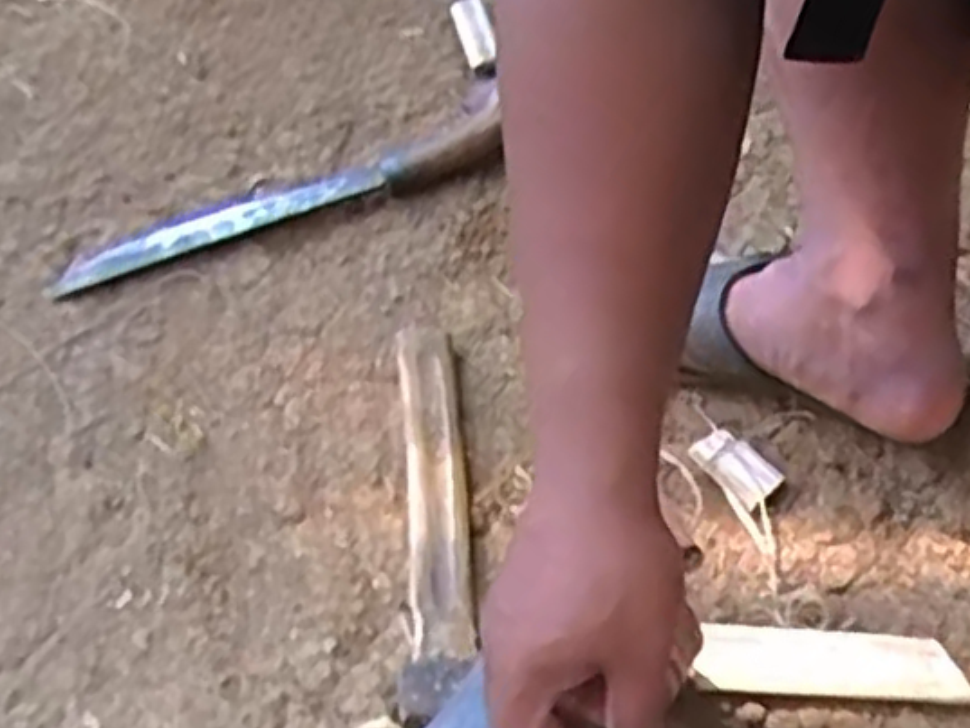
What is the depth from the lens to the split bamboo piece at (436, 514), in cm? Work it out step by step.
Edge pixels: (425, 326), (444, 658)
Real span across the line of sight ≈ 20.5 cm
Span in the image = √((444 − 425)² + (658 − 326)²) = 333 px
Focal length ≈ 1120 px
Distance from the camera = focal length × real span ÷ span in the image = 1120 × 20.5 ÷ 333 = 68.9 cm
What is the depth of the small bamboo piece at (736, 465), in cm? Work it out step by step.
Edge pixels: (704, 437), (770, 497)
Real span across the line of sight ≈ 5.5 cm
Span in the image = √((770 − 704)² + (497 − 437)²) = 89 px
Distance from the camera = focal length × real span ÷ span in the image = 1120 × 5.5 ÷ 89 = 69.2 cm
